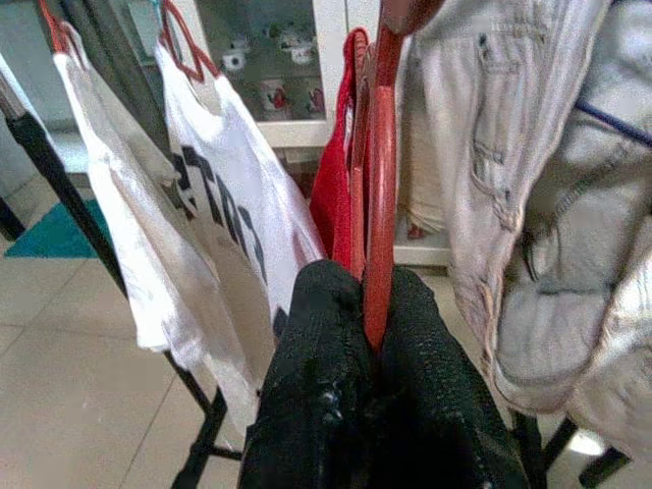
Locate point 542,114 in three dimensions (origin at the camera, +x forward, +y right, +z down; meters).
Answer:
(0.303, 0.160, -0.093)

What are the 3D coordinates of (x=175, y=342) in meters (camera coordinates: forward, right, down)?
(0.394, -0.144, 0.099)

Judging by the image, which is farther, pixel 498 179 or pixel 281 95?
pixel 281 95

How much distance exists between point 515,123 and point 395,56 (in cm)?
30.6

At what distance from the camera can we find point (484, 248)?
37.7 cm

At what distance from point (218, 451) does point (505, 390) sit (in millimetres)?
730

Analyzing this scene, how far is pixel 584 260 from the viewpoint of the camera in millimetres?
349

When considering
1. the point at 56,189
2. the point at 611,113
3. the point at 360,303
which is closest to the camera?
the point at 360,303

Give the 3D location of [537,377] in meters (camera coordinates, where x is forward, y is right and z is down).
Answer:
(0.353, 0.182, 0.119)

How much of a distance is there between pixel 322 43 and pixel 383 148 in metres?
0.863

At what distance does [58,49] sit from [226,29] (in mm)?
648

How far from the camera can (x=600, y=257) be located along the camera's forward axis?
338mm

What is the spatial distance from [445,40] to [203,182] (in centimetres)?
31.1

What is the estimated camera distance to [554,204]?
0.407 m

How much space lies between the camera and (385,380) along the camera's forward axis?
0.219 feet

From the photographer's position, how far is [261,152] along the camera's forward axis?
0.960 ft

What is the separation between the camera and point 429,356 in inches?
2.53

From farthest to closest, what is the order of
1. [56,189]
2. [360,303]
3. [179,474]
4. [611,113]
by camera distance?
[179,474] → [56,189] → [611,113] → [360,303]

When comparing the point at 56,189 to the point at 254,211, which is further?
the point at 56,189

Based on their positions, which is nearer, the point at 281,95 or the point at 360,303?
the point at 360,303

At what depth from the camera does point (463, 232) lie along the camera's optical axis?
15.89 inches

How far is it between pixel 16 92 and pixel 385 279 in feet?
1.840

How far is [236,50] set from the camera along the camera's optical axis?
3.190ft
